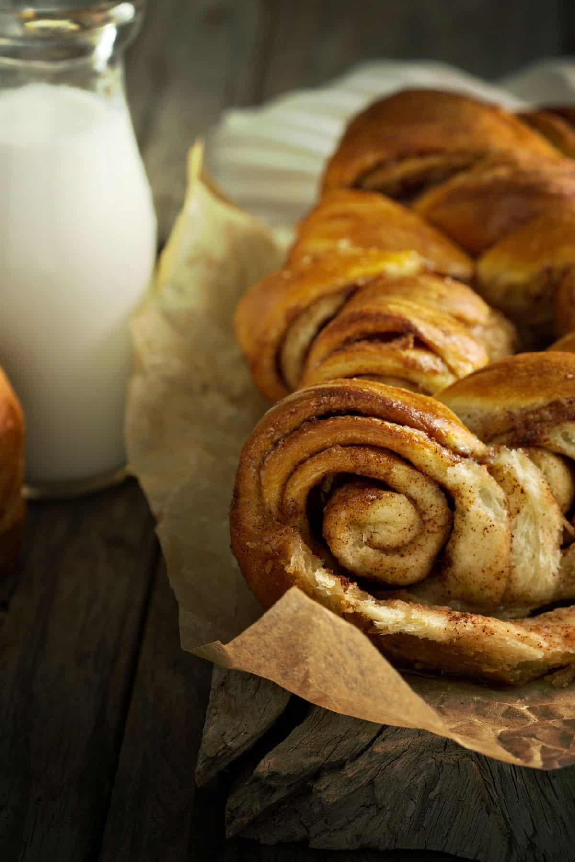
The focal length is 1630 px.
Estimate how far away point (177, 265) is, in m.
0.68
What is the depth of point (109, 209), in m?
0.59
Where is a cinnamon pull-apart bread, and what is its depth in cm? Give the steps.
Location: (368, 303)
Edges: (239, 306), (500, 314)
Size in pixels = √((500 - 239)² + (314 - 306)²) = 261 px
True size ≈ 9.5 cm
Depth = focal length · true size / size in pixels = 1630 · 9.5 / 261 = 59.3 cm
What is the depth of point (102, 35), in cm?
57.0
